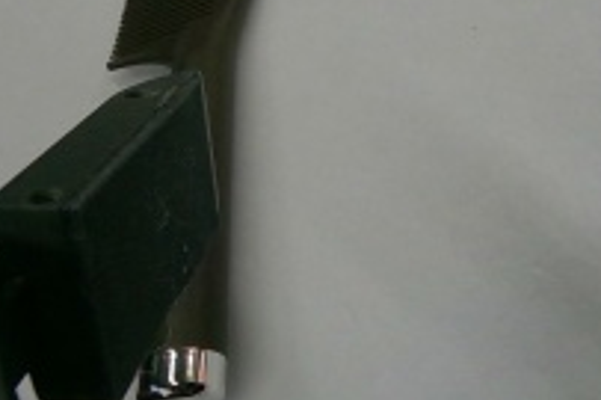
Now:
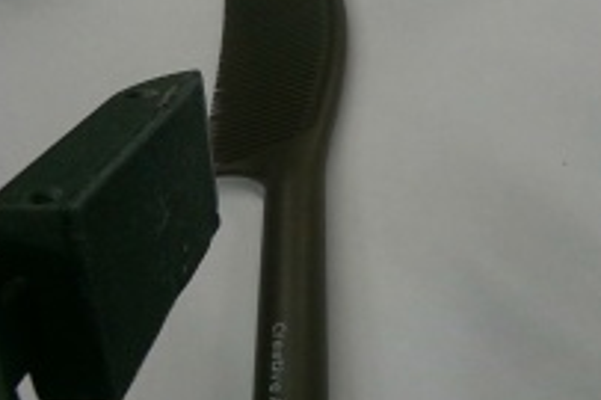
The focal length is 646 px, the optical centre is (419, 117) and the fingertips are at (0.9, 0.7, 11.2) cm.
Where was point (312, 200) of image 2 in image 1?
[216, 74]
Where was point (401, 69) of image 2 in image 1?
out of view
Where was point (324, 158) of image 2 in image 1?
[233, 40]
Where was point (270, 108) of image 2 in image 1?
out of view
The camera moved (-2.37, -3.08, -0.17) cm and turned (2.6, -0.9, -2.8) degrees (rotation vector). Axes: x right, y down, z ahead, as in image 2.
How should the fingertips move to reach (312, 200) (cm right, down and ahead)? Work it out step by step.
Same point in image 1: (216, 74)
Lens distortion: small
With the camera's turn undone = (216, 74) rotated by (-2.6, 0.9, 2.8) degrees = (229, 94)
Disparity in y = 94 - 200 = -106 px
Pixels from centre = 94 - 117 = -23 px
Depth = (focal length * move down - pixels from centre * move ahead) / disparity = (646 * (-3.08) - (-23) * (-0.17)) / (-106) = (-1989.68 - 3.91) / (-106) = -1993.59 / (-106) = 18.8 cm
Right of the camera = (x - centre x) * depth / focal length = (312 - 419) * 18.8 / 646 = -3.1 cm
Down from the camera = (y - centre y) * depth / focal length = (200 - 117) * 18.8 / 646 = 2.4 cm
Offset = (right, down, depth) - fingertips = (-3.1, 2.4, 18.8) - (0.9, 0.7, 11.2) = (-4.0, 1.7, 7.6) cm
Between the fingers? no
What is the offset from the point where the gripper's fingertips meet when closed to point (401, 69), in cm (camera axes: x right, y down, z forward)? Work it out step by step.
Same point in image 1: out of view, so can't triangulate
Depth by eye ~ 23.0 cm
Right of the camera = (x - centre x) * depth / focal length = (401 - 419) * 23.0 / 646 = -0.6 cm
Down from the camera = (y - centre y) * depth / focal length = (69 - 117) * 23.0 / 646 = -1.7 cm
Offset = (right, down, depth) - fingertips = (-0.6, -1.7, 23.0) - (0.9, 0.7, 11.2) = (-1.5, -2.4, 11.8) cm
Between the fingers? no
